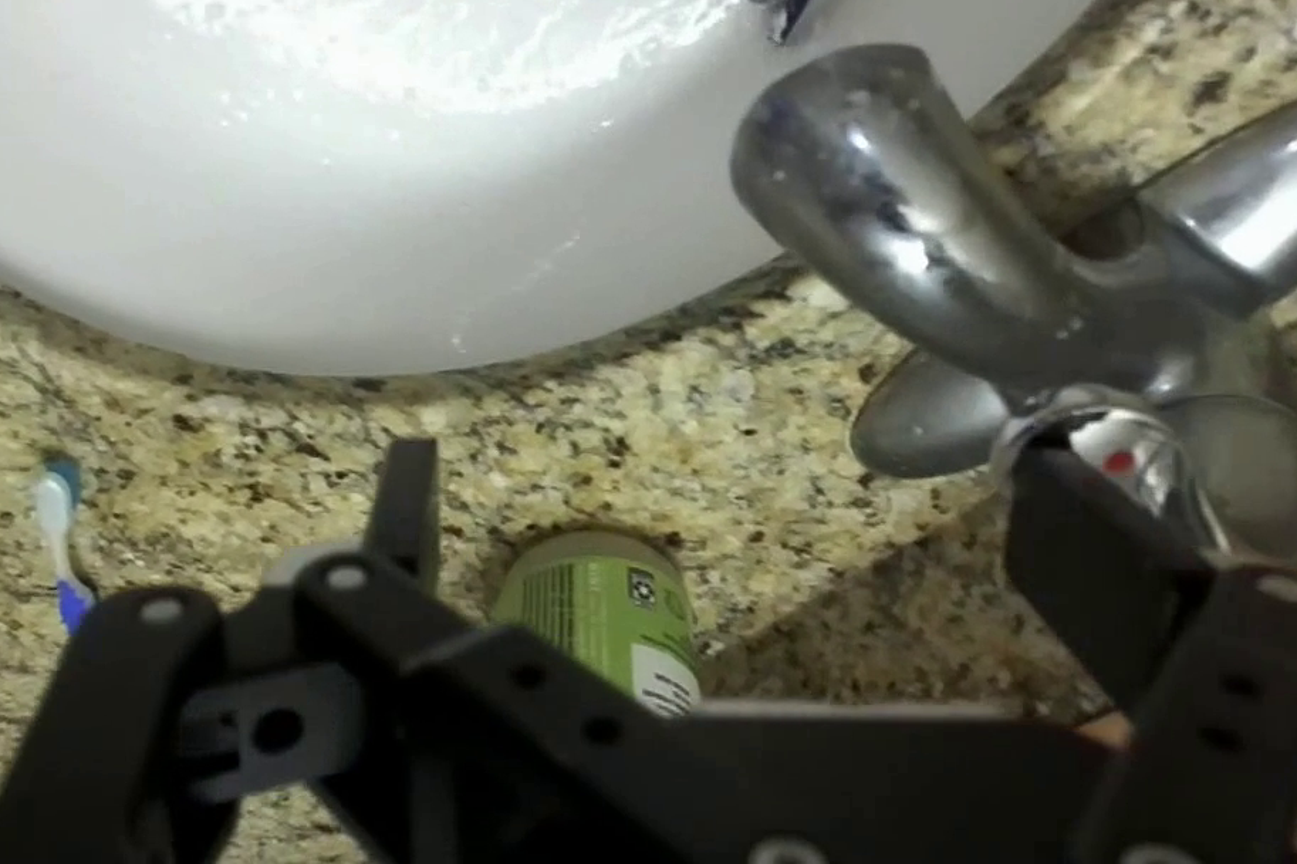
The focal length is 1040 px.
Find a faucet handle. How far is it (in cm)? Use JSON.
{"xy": [1158, 468], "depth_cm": 20.8}
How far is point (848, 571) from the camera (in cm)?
36.8
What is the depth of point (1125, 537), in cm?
12.9
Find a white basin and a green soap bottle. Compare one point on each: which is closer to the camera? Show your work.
White basin: at (222, 182), depth: about 36.1 cm
Green soap bottle: at (605, 614), depth: about 32.5 cm
Compare the depths: 32.5 < 36.1
Closer: green soap bottle
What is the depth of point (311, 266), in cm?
36.3
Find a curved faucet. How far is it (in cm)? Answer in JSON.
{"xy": [961, 255], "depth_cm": 18.6}
